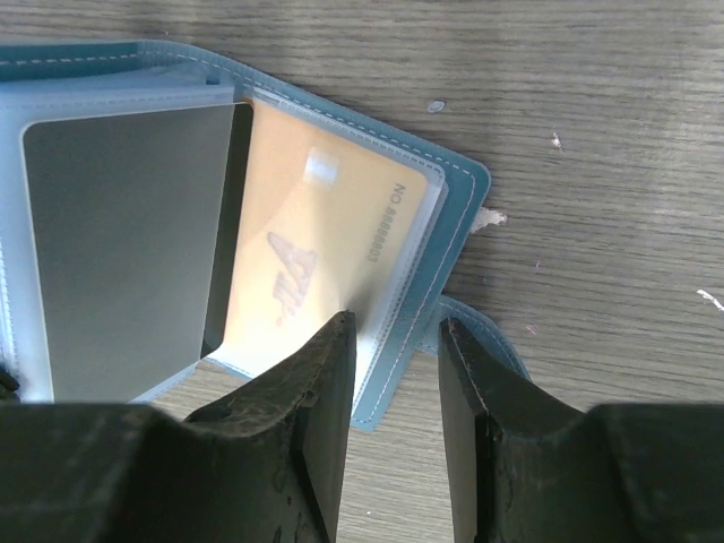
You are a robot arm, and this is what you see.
Check whether the tan-gold credit card at (334, 197) sits less than 8 centimeters away from the jaw tips.
Options: Yes | No
Answer:
Yes
